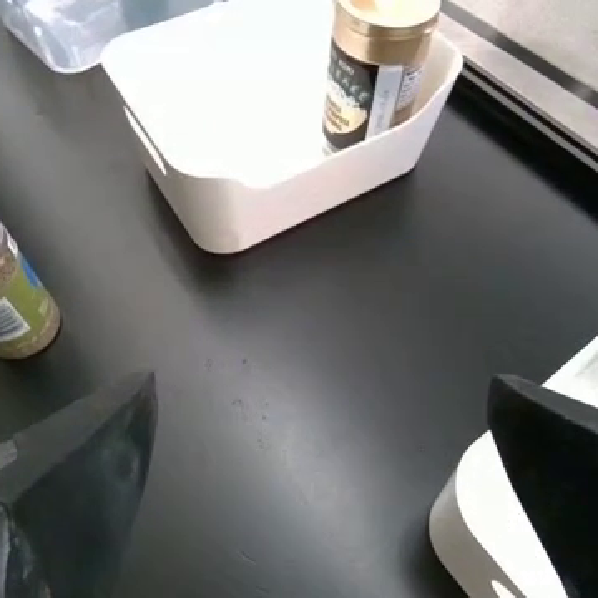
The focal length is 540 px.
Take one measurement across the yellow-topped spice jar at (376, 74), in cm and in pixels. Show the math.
True span ≈ 5.5 cm
Endpoints: (330, 69), (421, 79)
Apparent span = √((421 - 330)² + (79 - 69)²) = 92 px
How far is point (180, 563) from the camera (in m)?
0.259
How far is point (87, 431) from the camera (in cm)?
7.7
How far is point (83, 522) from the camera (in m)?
0.076
